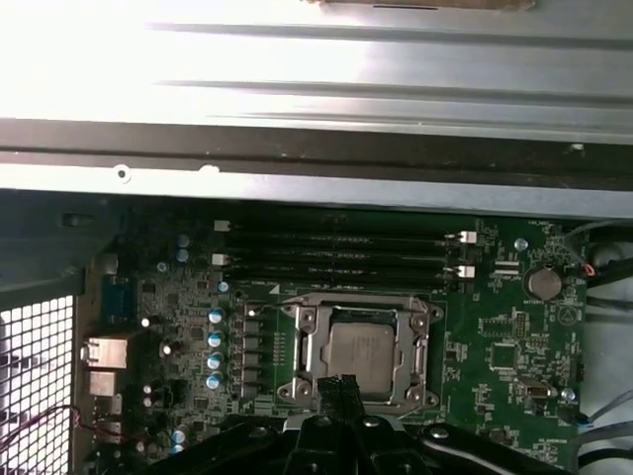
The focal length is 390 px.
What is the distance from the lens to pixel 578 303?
9.78 inches

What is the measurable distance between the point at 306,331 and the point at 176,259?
0.095 meters

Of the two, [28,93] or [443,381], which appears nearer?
[443,381]

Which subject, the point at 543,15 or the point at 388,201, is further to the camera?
the point at 543,15

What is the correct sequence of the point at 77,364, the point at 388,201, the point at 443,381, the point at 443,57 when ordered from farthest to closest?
the point at 443,57
the point at 443,381
the point at 77,364
the point at 388,201

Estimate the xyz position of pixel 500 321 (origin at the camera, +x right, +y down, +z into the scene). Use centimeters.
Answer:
(11.9, 5.1, 24.9)

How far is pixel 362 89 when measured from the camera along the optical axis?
0.272 metres

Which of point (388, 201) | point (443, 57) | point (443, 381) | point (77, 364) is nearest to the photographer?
point (388, 201)

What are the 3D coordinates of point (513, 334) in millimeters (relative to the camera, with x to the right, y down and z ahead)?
(127, 60, 249)

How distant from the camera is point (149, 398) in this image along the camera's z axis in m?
0.241

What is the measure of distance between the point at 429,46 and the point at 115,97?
0.732 feet

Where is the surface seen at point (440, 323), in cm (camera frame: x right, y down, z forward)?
(8.0, 5.2, 25.0)

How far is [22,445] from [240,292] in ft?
0.425

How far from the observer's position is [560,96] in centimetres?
27.0

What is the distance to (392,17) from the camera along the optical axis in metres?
0.270

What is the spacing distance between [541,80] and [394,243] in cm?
15.8

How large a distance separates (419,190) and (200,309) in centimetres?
19.1

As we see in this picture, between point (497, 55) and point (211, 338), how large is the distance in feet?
0.886

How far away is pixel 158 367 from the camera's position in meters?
0.253

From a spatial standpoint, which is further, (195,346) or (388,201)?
(195,346)

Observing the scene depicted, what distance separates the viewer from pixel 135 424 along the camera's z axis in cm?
24.7

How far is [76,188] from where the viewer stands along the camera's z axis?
10.2cm

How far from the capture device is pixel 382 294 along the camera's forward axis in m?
0.249
